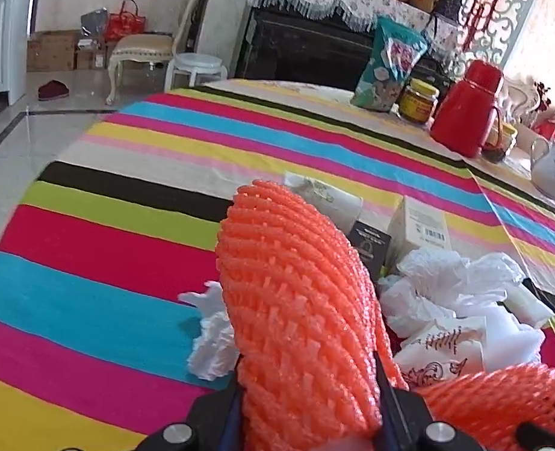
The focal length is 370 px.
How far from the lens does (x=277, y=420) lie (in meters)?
0.079

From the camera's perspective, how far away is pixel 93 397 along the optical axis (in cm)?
18.9

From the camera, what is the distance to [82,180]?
1.202ft

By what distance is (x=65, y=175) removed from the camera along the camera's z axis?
368mm

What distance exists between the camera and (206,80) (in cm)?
239.0

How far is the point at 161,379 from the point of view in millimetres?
212

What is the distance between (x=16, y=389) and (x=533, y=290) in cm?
54.2

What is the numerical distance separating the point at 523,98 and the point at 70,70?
4.499 metres

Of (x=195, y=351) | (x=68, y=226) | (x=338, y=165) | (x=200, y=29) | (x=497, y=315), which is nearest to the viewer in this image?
(x=195, y=351)

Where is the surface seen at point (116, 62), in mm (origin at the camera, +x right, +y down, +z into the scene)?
(-1194, -1223, 2378)

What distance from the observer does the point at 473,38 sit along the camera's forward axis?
223.7 cm

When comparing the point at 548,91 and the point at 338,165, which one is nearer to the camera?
the point at 338,165

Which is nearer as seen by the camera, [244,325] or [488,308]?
[244,325]

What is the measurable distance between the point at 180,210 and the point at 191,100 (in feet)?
1.126

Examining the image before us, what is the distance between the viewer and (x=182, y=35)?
2.502 meters

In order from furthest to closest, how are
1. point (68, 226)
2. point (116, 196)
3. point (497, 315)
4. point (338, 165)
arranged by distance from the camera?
point (338, 165)
point (116, 196)
point (68, 226)
point (497, 315)

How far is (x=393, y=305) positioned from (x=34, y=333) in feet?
0.878

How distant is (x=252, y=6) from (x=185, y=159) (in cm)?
208.0

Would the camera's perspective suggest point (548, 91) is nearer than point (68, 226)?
No

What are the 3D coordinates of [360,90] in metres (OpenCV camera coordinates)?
(0.193, -0.333, 0.846)

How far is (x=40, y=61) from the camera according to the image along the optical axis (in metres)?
2.948

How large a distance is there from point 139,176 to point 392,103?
697 mm

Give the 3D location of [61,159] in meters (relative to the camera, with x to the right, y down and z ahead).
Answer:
(-0.261, -0.086, 0.391)
